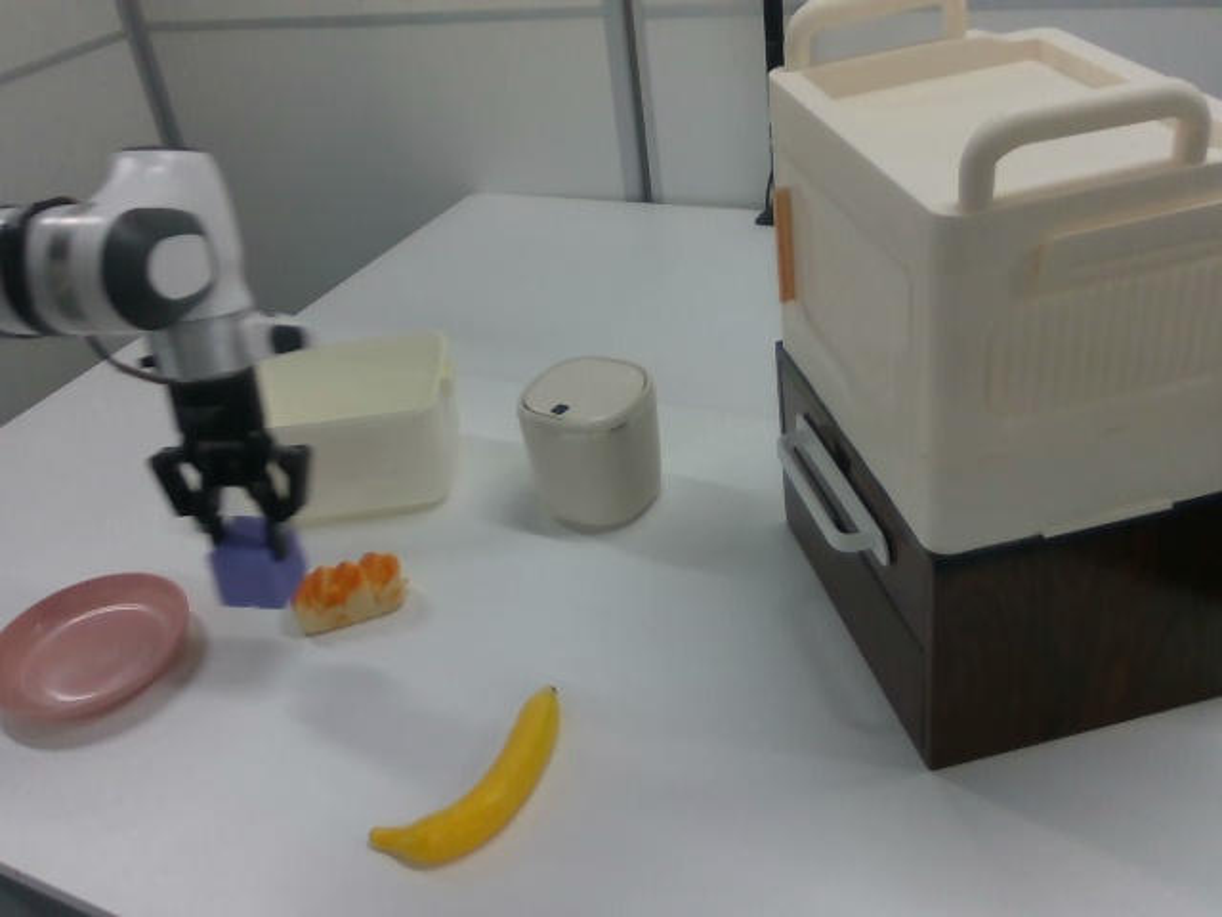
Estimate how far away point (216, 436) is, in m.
0.97
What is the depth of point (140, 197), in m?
0.86
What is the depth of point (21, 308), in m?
0.85
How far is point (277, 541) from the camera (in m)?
1.03
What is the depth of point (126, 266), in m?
0.82
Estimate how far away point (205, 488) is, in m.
1.01
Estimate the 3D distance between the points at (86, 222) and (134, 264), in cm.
4.7
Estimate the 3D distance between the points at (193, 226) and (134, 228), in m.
0.06
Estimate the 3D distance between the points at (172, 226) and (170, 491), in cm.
26.7
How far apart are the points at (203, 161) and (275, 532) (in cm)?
32.0
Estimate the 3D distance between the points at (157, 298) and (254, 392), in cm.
15.6
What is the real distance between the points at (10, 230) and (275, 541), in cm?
33.3
